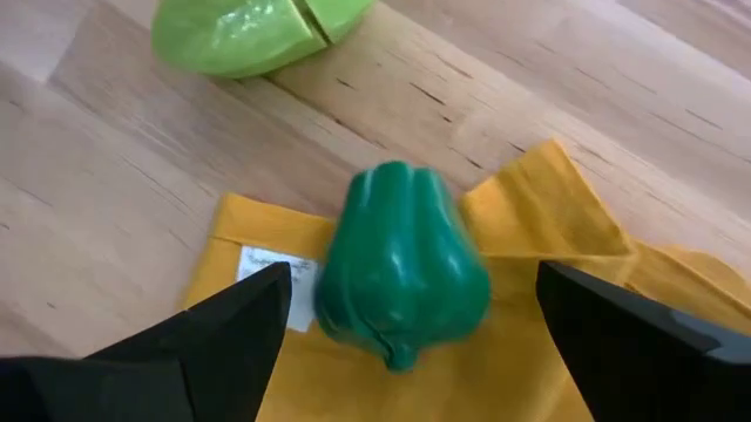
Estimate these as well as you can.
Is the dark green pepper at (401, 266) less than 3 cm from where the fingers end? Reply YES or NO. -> YES
